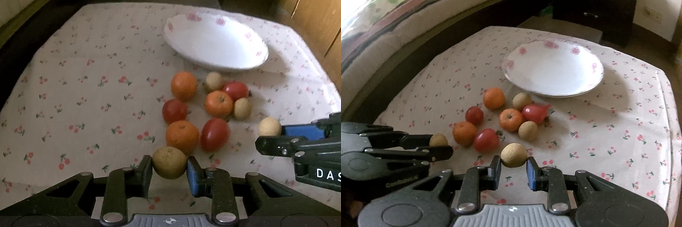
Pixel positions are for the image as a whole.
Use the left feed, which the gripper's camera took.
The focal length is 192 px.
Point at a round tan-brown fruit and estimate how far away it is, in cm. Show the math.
Location: (169, 163)
Edge pixels: (164, 178), (174, 147)
Size in the image = √((174 − 164)² + (178 − 147)²) = 33 px
Physical size ≈ 2.6 cm
Distance = focal length × physical size ÷ size in the image = 192 × 2.6 ÷ 33 = 15.1 cm
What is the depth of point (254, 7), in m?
1.186
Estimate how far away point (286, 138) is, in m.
0.140
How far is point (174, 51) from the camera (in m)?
0.301
